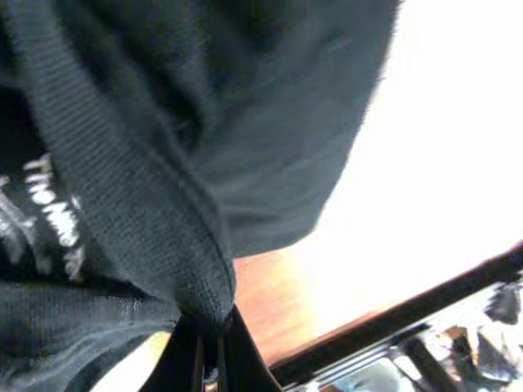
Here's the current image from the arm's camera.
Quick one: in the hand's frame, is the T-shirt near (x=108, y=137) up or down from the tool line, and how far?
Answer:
Up by 3.9 cm.
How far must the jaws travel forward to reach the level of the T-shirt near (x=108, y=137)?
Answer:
Approx. 3.9 cm.
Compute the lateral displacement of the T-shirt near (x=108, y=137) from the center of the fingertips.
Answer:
Left by 3.4 cm.
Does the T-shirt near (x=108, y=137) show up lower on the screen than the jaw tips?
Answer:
No.
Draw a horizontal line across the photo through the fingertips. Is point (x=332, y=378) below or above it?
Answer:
Below.
